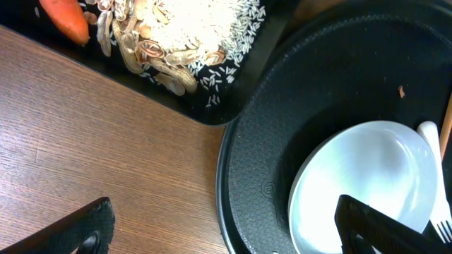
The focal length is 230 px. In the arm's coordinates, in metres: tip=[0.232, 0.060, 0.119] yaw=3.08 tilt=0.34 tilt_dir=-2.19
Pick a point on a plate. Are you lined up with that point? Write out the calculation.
Plate: at (367, 184)
Going straight down, the gripper lands at: (201, 140)
Error right in the picture: about 0.196 m
Error up in the picture: about -0.059 m
Picture right, in the arm's axes = (cos(yaw), sin(yaw)) = (cos(3.08), sin(3.08)) = (-0.998, 0.062)
Picture up, in the arm's axes = (-sin(yaw), cos(yaw)) = (-0.062, -0.998)
Move = error right * picture right + error up * picture up = 0.196 * (-0.998, 0.062) + (-0.059) * (-0.062, -0.998) = (-0.192, 0.071) m
Goal = tip + move = (0.232, 0.060) + (-0.192, 0.071) = (0.040, 0.131) m
Distance to move = sqrt((-0.192)^2 + 0.071^2) = 0.205 m
Lined up (within 0.02 m)? 0.205 >= 0.02, so no
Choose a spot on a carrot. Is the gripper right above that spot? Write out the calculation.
Carrot: at (63, 17)
Going straight down, the gripper lands at: (201, 140)
Error right in the picture: about -0.099 m
Error up in the picture: about 0.098 m
Picture right, in the arm's axes = (cos(yaw), sin(yaw)) = (cos(3.08), sin(3.08)) = (-0.998, 0.062)
Picture up, in the arm's axes = (-sin(yaw), cos(yaw)) = (-0.062, -0.998)
Move = error right * picture right + error up * picture up = -0.099 * (-0.998, 0.062) + 0.098 * (-0.062, -0.998) = (0.093, -0.104) m
Goal = tip + move = (0.232, 0.060) + (0.093, -0.104) = (0.325, -0.044) m
Distance to move = sqrt(0.093^2 + (-0.104)^2) = 0.140 m
Lined up (within 0.02 m)? 0.140 >= 0.02, so no
